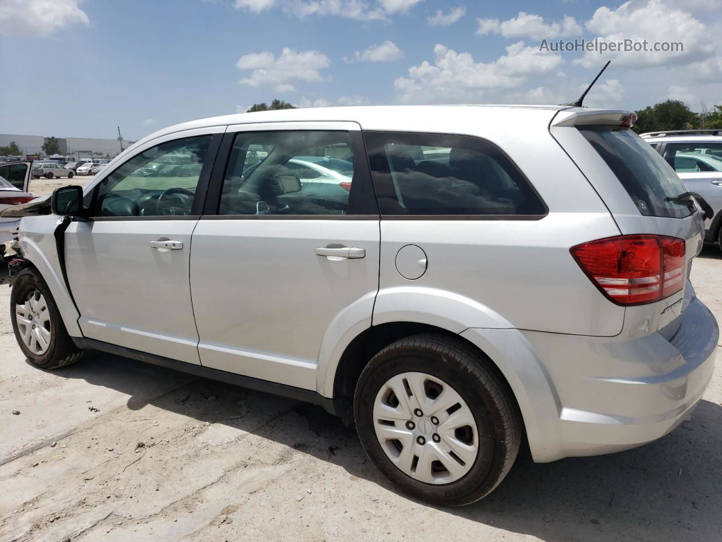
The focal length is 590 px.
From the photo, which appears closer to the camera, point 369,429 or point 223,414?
point 369,429

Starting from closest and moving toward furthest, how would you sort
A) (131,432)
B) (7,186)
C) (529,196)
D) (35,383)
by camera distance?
(529,196) < (131,432) < (35,383) < (7,186)

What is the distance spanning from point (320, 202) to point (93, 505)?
1835 mm

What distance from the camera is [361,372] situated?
290 centimetres

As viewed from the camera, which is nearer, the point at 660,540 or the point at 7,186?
the point at 660,540

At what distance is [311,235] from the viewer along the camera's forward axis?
291 centimetres

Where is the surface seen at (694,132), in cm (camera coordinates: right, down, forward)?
(529, -219, 934)

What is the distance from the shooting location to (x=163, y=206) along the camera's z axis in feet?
12.2

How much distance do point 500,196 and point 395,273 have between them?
1.88ft

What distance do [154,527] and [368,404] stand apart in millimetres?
1111

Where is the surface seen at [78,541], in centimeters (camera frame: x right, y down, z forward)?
(-123, 118, 256)

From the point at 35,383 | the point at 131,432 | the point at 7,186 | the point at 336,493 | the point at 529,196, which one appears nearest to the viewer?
the point at 529,196

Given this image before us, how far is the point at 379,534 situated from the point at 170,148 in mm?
2574

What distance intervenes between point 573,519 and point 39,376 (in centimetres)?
389

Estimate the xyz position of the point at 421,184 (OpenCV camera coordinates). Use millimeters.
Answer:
(278, -401, 2719)

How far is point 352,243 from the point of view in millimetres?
2779

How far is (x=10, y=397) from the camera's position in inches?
162

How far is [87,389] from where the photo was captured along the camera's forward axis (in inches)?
167

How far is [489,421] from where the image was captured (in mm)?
2484

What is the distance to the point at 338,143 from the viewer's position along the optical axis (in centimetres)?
300

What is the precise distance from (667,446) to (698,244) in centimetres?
125

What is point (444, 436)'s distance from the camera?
263 centimetres
